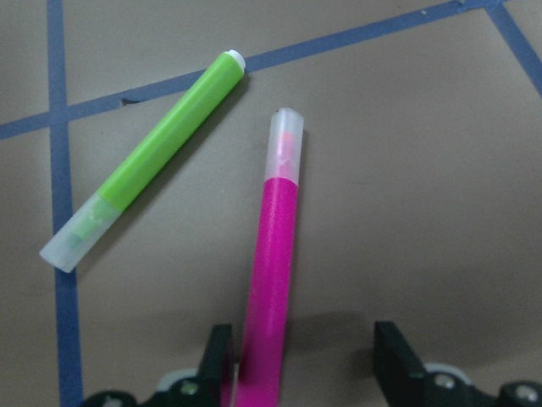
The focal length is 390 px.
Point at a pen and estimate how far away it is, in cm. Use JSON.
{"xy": [113, 197], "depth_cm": 17.8}
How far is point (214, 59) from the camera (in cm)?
21.7
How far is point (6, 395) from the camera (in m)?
0.165
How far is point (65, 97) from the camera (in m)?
0.220
